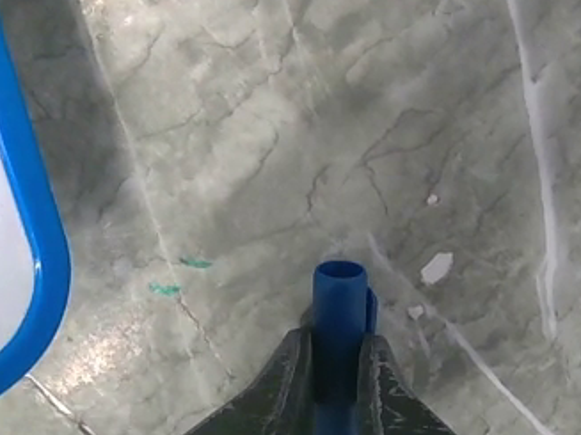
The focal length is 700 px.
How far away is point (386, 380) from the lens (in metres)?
0.110

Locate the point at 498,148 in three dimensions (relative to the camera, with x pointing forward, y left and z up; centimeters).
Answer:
(13.8, -4.2, 1.4)

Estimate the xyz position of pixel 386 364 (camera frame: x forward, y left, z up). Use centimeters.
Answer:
(11.8, -1.7, -2.5)

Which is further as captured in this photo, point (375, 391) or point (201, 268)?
point (201, 268)

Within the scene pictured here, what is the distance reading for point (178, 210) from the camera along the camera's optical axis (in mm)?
142

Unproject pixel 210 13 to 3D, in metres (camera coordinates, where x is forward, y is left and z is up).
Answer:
(0.131, 0.014, 0.037)

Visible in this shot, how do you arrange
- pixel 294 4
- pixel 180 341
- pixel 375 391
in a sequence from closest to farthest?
pixel 375 391 → pixel 294 4 → pixel 180 341

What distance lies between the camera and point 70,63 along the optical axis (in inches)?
5.26

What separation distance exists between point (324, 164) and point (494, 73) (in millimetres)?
38

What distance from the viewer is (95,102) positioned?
0.446 ft

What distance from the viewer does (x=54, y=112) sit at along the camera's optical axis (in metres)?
0.136

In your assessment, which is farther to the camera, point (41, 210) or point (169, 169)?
point (169, 169)

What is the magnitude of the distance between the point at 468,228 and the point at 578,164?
0.026m

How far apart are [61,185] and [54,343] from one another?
3.5 centimetres

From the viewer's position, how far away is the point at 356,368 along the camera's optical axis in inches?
5.51

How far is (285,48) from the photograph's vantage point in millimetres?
133

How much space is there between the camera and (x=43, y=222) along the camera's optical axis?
0.116 metres

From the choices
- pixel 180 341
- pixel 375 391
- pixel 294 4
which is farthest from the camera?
pixel 180 341

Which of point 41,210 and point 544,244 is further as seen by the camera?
point 544,244

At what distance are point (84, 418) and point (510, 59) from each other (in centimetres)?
11.9

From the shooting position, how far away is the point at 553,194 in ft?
0.464

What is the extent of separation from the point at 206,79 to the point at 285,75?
0.015 m

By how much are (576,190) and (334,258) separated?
53 mm
